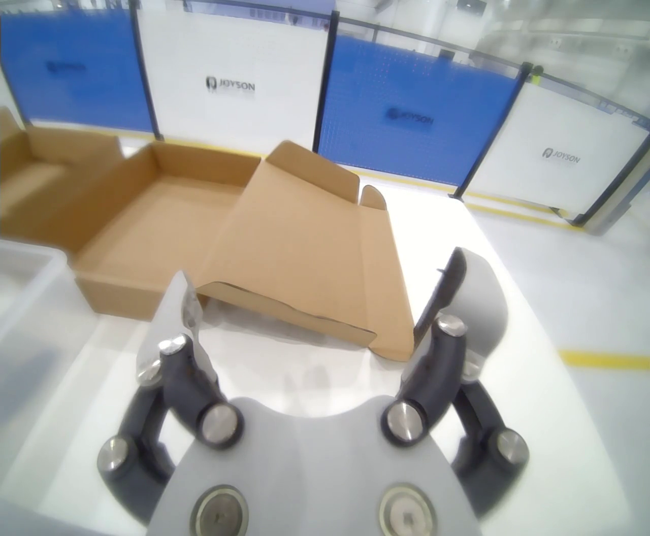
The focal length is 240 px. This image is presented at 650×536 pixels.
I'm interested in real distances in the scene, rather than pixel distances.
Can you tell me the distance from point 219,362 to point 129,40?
9.090 ft

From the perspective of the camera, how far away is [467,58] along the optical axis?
1.729m

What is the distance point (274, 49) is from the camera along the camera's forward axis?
5.842 ft

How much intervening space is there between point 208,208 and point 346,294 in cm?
29.1

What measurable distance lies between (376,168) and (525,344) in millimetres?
2323

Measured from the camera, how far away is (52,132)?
1.409 ft

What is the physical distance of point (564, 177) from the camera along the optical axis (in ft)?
7.461

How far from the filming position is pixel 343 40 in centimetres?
170.7

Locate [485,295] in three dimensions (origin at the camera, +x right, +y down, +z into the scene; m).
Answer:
(0.059, 0.012, 0.084)

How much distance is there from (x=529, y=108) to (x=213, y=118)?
8.972ft

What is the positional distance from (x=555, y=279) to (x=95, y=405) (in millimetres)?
2646

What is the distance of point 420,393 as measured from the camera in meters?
0.065

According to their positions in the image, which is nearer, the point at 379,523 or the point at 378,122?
the point at 379,523

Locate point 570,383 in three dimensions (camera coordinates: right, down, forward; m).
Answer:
(0.333, 0.160, 0.293)

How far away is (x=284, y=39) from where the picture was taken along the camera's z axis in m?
1.738

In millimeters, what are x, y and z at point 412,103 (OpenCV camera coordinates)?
(776, -1293, 1941)

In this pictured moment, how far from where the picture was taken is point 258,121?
84.76 inches

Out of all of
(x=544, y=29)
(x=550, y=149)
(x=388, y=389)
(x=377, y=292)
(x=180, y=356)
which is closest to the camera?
(x=180, y=356)

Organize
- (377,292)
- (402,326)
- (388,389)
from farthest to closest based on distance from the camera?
(377,292) > (402,326) > (388,389)

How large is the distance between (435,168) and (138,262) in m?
2.601

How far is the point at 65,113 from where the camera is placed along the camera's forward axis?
2.184 metres

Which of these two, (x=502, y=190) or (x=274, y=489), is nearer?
(x=274, y=489)

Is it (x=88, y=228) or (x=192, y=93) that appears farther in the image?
(x=192, y=93)
